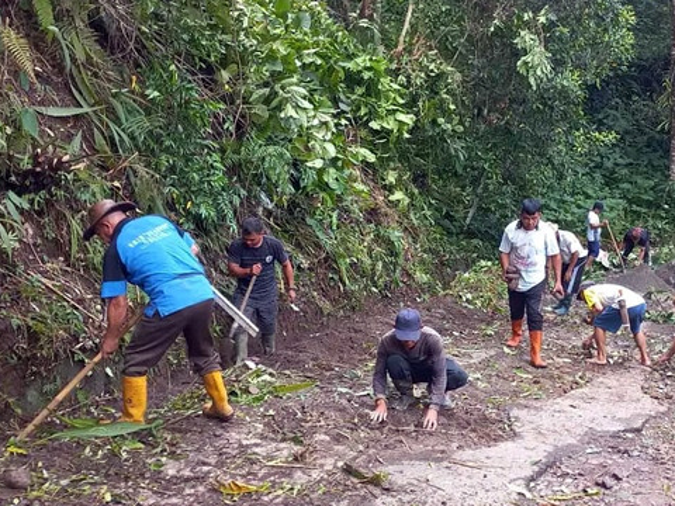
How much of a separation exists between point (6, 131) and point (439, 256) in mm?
8222

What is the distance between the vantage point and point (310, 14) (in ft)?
36.5

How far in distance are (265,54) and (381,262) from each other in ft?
11.7

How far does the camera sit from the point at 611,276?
1515 cm

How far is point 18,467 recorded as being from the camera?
521cm

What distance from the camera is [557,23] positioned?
1376 cm

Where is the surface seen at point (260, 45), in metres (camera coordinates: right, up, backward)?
(-0.83, 2.24, -9.12)

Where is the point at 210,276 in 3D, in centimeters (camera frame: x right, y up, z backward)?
(-124, -23, -827)

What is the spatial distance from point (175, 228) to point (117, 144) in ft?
7.57

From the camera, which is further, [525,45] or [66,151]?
[525,45]

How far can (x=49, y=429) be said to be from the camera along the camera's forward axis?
5.77 meters

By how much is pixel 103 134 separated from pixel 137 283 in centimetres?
269

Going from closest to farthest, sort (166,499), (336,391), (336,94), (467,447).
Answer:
1. (166,499)
2. (467,447)
3. (336,391)
4. (336,94)

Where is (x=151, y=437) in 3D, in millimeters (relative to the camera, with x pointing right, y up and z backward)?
(-1265, -1257, -5760)

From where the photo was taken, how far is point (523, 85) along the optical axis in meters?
13.8

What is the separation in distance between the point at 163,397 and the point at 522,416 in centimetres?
292

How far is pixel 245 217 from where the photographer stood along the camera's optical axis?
9124 mm

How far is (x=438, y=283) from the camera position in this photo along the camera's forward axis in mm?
12838

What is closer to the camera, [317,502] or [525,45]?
[317,502]

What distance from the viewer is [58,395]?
5.59m

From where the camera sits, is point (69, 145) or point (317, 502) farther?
point (69, 145)

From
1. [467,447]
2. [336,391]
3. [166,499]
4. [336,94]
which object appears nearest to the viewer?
[166,499]

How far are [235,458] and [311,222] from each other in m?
4.76
